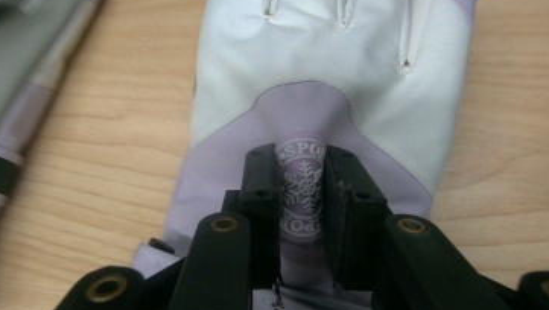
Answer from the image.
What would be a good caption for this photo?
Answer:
A black gripper over a white and pale purple glove.
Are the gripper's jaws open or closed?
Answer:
The jaws are partly open, with a gap between them.
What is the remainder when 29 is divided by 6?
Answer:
The remainder is 5.
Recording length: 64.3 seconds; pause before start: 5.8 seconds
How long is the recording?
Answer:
64.3 seconds
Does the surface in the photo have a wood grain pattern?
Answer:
Yes, it has a light wood grain pattern.
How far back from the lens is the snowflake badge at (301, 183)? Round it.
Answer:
approx. 3 inches
